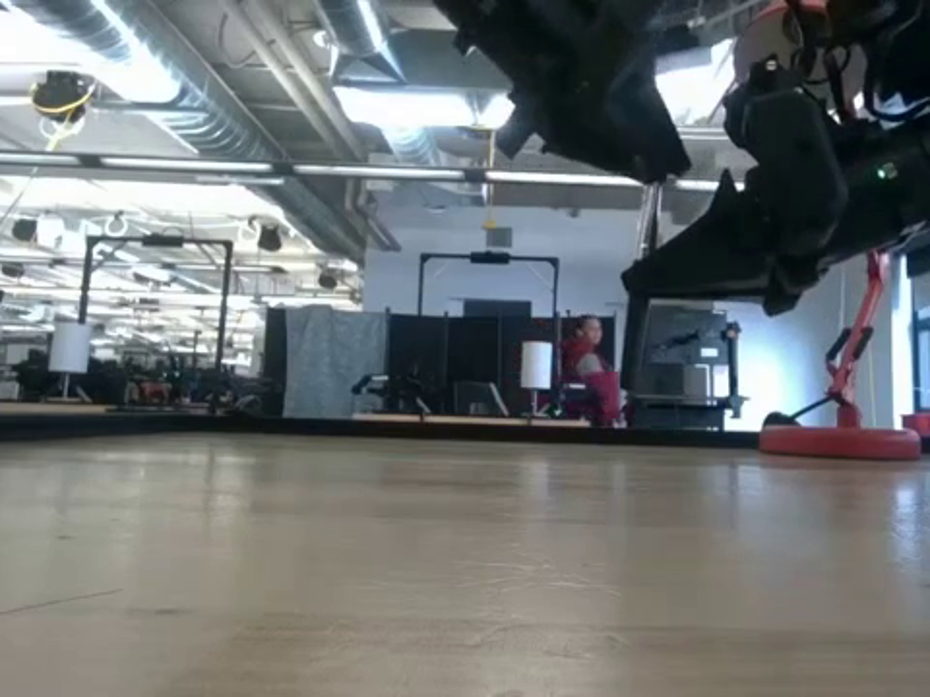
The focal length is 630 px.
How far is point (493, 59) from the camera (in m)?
0.349
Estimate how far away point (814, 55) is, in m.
0.305
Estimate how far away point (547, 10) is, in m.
0.326
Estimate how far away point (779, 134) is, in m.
0.255
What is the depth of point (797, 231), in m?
0.252
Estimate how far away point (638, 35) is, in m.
0.271
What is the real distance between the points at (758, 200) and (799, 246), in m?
0.046
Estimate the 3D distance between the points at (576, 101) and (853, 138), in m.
0.159
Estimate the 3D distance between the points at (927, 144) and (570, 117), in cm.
19.0
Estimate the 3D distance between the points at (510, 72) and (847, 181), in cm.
18.5
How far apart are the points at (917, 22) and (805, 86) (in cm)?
5.8
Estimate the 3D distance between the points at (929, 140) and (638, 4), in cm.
15.2
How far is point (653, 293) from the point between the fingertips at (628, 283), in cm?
1.5
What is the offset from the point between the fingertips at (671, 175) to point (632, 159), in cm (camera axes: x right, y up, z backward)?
-2.3, 1.1, -0.6
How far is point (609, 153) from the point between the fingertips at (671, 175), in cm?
4.0
